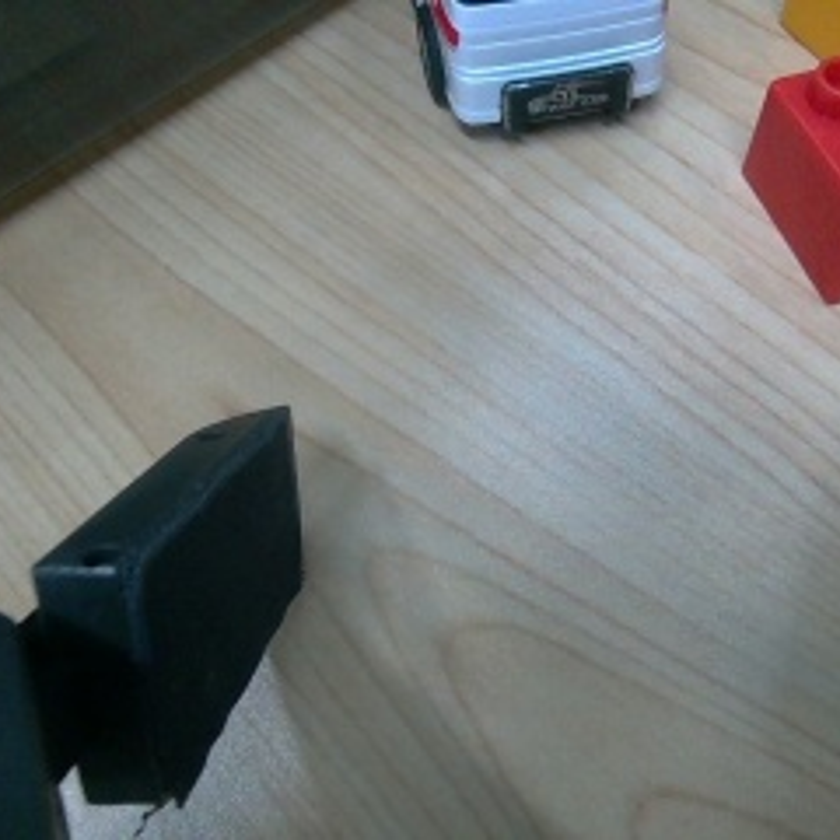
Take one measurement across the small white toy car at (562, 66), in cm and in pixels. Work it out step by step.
Actual size ≈ 4.2 cm
Endpoints: (425, 66), (663, 66)
Apparent size = 663 − 425 = 238 px
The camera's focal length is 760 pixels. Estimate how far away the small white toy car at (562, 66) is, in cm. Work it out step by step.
Distance from the camera = focal length × actual size / apparent size = 760 × 4.2 / 238 = 13.4 cm
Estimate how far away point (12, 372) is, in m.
0.116
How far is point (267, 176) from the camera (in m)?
0.135
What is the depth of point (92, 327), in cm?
12.0
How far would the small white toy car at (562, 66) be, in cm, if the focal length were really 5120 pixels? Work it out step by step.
Distance from the camera = focal length × actual size / apparent size = 5120 × 4.2 / 238 = 90.4 cm
